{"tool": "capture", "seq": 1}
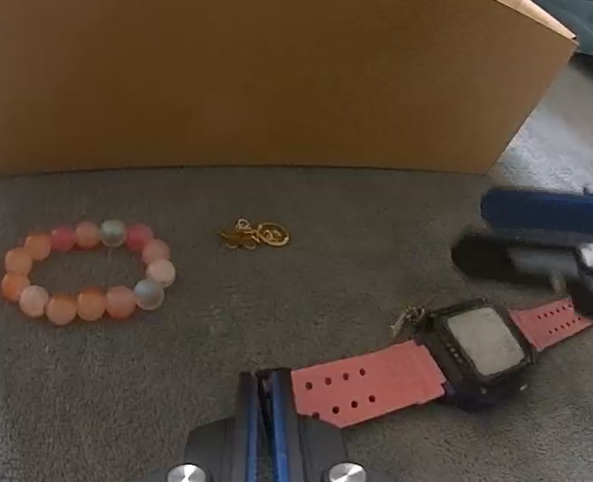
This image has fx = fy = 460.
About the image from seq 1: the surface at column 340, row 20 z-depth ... 0.16 m
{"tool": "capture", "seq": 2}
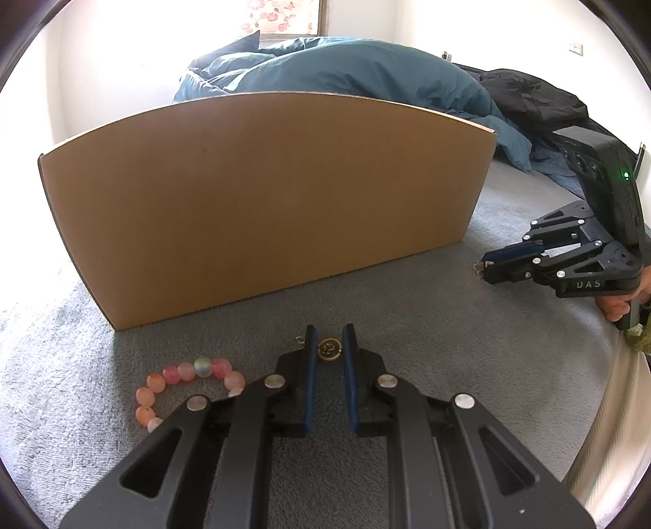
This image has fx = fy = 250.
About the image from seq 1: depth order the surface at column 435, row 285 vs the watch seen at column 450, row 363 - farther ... the surface at column 435, row 285
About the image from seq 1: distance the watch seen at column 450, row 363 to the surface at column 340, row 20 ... 0.13 m
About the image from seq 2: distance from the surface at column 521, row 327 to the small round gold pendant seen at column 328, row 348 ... 0.14 m
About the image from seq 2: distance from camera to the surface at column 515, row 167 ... 0.60 m
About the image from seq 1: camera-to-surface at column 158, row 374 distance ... 0.13 m
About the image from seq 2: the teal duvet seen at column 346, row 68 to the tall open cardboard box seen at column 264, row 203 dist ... 0.51 m
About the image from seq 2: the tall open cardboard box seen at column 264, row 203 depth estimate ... 0.11 m
